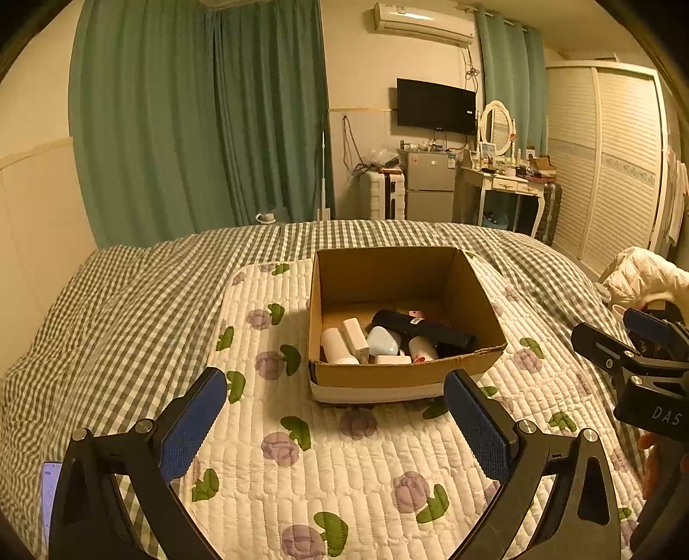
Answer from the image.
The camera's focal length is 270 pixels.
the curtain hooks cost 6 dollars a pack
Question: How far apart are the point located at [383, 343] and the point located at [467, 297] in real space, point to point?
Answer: Approximately 13.5 centimeters.

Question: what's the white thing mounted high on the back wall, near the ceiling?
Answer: an air conditioner

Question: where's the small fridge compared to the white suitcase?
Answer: the fridge is right next to the suitcase, on its right.

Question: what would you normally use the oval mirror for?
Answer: checking how you look

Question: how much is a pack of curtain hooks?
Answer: 6 dollars

